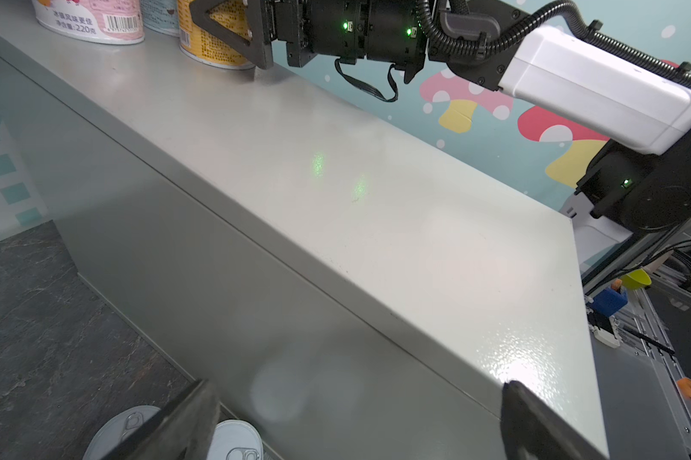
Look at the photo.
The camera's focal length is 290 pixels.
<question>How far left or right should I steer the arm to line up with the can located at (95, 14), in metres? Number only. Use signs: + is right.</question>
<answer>-0.21</answer>
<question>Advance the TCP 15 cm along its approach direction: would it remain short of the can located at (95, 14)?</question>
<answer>Yep</answer>
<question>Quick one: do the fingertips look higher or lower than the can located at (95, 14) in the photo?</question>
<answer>Lower</answer>
